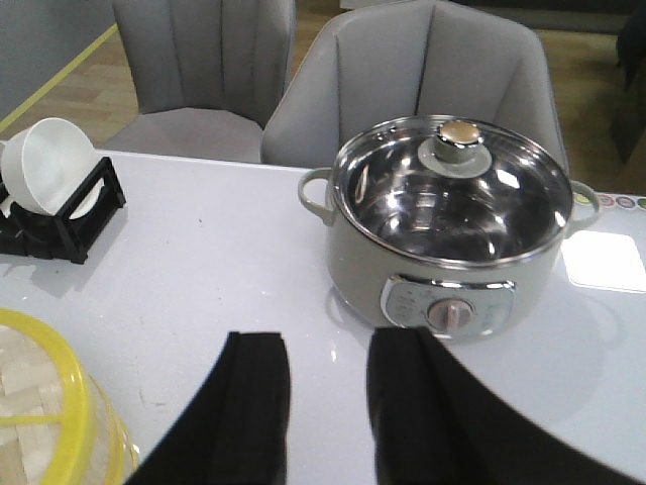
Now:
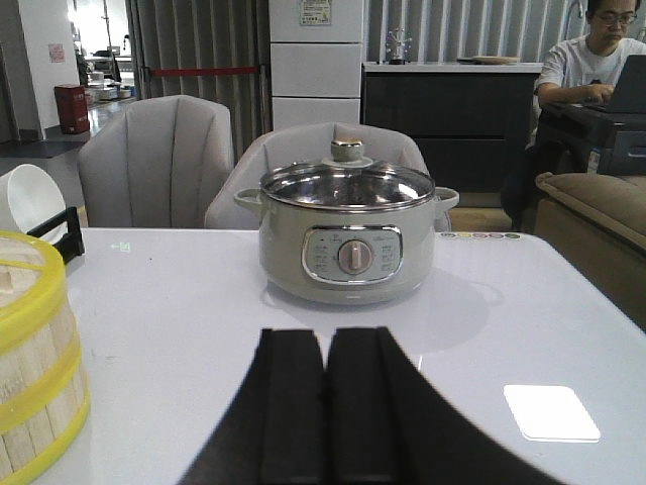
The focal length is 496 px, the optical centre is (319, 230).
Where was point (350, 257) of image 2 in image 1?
[445, 317]
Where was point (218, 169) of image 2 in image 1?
[277, 30]
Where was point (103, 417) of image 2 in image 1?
out of view
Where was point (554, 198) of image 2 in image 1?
out of view
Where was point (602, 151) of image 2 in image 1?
out of view
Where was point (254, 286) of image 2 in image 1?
[319, 282]
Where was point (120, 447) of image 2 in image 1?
out of view
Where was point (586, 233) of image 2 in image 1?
out of view
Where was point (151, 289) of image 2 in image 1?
[202, 278]
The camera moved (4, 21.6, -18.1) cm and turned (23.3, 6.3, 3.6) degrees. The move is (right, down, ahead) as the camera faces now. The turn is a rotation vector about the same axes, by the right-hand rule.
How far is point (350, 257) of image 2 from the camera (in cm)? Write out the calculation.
In image 1: (445, 317)
Lens distortion: small
With the camera's turn undone = (445, 317) rotated by (-23.3, -6.3, -3.6) degrees = (417, 541)
Parallax in y = 541 - 257 = 284 px
Pixels from centre = 541 - 230 = 311 px
Depth = (focal length × move down - pixels from centre × move ahead) / parallax = (496 × 21.6 - 311 × (-18.1)) / 284 = (10713.6 - (-5629.1)) / 284 = 16342.7 / 284 = 57.5 cm
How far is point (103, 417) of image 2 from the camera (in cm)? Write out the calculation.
In image 1: out of view, so can't triangulate
Depth ≈ 45.3 cm
